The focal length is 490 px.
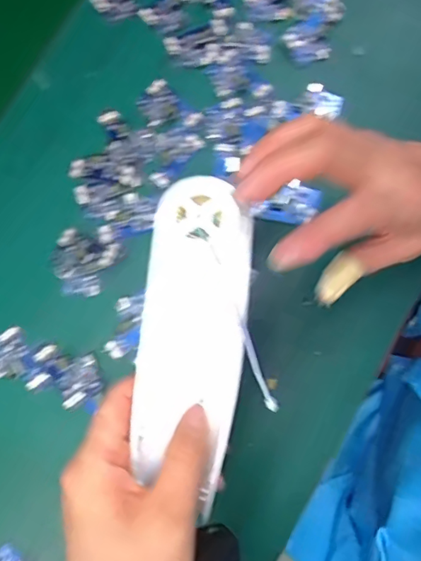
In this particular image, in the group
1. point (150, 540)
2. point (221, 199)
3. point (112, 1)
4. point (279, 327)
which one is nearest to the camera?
point (150, 540)

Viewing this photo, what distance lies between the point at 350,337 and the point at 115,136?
0.859ft

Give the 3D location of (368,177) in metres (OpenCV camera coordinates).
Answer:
(0.082, -0.054, 0.245)

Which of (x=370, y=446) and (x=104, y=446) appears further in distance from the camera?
(x=370, y=446)

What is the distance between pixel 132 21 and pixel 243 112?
132 mm

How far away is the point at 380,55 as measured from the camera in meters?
0.42

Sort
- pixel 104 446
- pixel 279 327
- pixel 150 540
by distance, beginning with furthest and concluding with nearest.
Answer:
pixel 279 327 > pixel 104 446 > pixel 150 540

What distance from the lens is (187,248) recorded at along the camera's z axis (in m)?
0.27

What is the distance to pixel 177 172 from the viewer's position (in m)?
0.42

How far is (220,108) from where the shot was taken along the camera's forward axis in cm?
42.4

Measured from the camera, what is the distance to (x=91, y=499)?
231 millimetres

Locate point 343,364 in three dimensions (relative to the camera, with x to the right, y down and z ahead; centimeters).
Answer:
(11.1, 6.8, 41.1)

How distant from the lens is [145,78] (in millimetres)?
433

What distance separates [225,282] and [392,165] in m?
0.11

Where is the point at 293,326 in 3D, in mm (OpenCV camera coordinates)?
(66, 35, 392)

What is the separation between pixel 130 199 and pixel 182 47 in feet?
0.48

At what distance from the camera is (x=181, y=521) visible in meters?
0.23

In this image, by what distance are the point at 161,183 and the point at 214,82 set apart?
10.5 cm

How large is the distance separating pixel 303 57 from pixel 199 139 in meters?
0.12

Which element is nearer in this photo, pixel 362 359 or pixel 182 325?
pixel 182 325

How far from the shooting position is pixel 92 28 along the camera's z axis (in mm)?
438

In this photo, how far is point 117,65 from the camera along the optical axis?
1.423 feet
